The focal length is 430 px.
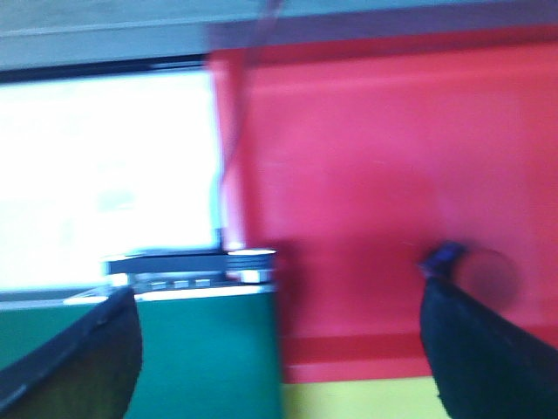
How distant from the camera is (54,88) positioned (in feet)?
1.125

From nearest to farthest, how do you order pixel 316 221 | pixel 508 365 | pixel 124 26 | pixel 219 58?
1. pixel 508 365
2. pixel 124 26
3. pixel 219 58
4. pixel 316 221

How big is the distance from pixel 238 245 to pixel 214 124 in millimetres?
99

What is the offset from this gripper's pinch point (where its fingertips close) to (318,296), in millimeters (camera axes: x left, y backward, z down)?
(-29, -210, 42)

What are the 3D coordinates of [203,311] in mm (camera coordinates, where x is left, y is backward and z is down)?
(45, -264, 68)

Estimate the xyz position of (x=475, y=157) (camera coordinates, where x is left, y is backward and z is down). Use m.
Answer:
(-0.152, -0.329, -0.032)

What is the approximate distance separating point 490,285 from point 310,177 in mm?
142

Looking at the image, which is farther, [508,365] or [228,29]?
[228,29]

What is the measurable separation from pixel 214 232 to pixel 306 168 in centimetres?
8.6

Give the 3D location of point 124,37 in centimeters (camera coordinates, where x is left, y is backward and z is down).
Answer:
(8.9, -25.4, -9.4)

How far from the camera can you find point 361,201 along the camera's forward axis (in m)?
0.330

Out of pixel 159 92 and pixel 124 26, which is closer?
pixel 124 26

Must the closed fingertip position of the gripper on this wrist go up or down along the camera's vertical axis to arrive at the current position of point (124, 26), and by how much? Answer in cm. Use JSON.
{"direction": "up", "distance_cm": 13.2}

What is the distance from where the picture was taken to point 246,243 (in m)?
0.308

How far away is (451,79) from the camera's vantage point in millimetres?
332

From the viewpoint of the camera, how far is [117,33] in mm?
251

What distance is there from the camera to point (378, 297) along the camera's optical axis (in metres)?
0.325

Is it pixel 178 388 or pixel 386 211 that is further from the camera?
pixel 386 211

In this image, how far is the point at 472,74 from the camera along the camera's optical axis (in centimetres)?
33.2

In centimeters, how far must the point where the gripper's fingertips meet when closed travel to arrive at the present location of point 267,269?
15.1

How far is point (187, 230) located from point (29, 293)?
131mm

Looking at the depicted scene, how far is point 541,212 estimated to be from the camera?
32.5 cm

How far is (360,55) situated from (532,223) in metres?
0.181

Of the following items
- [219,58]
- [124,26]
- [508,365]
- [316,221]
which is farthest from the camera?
[316,221]

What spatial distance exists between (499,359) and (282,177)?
0.850 ft

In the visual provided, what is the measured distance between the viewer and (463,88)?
0.331 m

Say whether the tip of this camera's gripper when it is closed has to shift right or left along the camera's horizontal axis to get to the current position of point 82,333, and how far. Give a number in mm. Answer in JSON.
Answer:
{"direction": "left", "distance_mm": 42}
